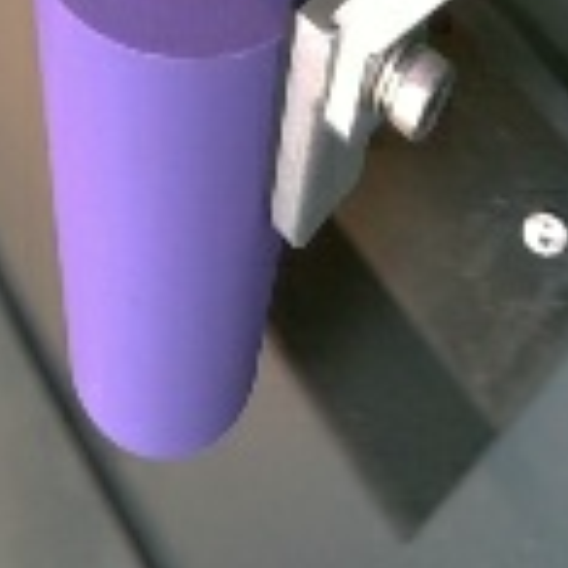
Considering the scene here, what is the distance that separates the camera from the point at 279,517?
1.000ft

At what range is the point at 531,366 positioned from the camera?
24.5 cm

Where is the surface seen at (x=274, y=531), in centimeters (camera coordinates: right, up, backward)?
(-0.5, -7.3, -30.7)

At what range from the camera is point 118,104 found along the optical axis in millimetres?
109

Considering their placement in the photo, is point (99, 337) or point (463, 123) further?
point (463, 123)

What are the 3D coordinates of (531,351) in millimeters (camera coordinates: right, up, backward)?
(74, -15, -245)

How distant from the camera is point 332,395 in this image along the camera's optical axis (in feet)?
0.817

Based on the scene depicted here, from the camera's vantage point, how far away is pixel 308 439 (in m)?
0.294

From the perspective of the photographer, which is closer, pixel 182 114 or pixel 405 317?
pixel 182 114

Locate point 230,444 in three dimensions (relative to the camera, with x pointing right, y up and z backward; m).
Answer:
(-0.022, -0.049, -0.312)

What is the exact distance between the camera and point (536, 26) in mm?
238

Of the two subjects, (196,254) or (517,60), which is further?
(517,60)

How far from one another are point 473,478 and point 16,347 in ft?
0.700

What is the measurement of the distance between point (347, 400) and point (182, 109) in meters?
0.152

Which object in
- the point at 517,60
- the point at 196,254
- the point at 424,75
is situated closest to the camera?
the point at 424,75

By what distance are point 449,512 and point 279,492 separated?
0.066m

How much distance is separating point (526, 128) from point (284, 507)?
0.459 ft

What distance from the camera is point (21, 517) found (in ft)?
1.091

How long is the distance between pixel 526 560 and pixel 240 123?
18.7cm

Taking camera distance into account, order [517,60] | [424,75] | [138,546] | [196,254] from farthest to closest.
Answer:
[138,546]
[517,60]
[196,254]
[424,75]

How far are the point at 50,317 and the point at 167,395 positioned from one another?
0.699 ft

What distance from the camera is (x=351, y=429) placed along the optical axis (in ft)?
0.808

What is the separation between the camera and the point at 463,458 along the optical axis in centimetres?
24.8
